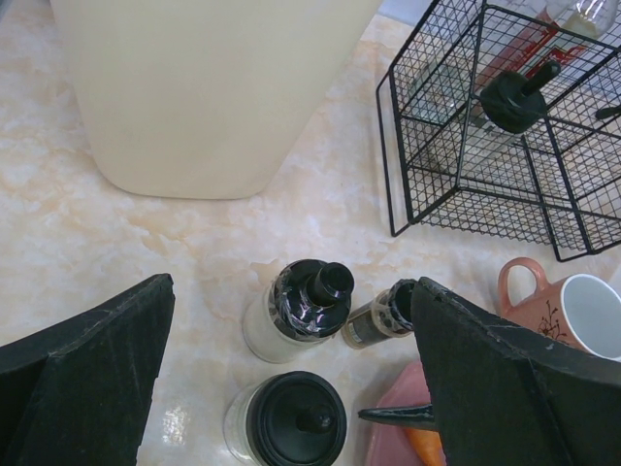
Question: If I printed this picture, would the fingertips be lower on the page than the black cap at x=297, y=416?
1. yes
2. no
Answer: 2.

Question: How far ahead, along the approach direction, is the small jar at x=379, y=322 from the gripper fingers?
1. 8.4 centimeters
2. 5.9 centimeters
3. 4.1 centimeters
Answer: 1.

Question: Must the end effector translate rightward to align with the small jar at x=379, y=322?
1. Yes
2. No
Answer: 1.

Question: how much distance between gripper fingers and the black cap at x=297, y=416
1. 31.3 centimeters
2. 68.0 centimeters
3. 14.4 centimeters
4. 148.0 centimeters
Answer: 3.

